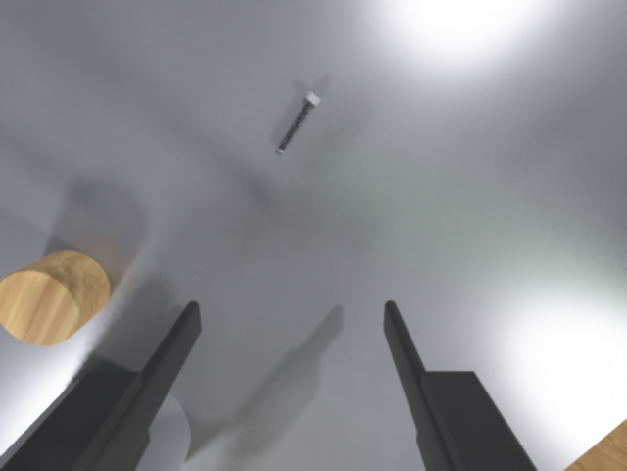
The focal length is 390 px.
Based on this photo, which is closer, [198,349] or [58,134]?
[58,134]

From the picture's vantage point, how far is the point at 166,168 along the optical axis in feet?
0.66

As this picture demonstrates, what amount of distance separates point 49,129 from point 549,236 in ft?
0.88

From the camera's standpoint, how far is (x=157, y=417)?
0.22 m

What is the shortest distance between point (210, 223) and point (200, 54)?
0.08 meters

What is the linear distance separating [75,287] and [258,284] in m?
0.09

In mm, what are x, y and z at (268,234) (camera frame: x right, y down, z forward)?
(-24, -1, 211)

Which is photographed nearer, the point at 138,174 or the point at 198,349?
the point at 138,174

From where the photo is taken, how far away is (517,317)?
22.4 cm

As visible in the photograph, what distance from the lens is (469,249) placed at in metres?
0.21

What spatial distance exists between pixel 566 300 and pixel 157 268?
0.758 feet

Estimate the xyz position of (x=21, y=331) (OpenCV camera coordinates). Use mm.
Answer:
(-145, 47, 194)

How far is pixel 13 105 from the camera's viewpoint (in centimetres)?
19.4

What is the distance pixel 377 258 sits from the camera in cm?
21.4

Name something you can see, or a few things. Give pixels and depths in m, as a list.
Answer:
- cylinder (53, 297): 0.189 m
- bolt (306, 109): 0.189 m

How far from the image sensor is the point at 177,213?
20.8cm

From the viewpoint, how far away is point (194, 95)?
0.19 meters
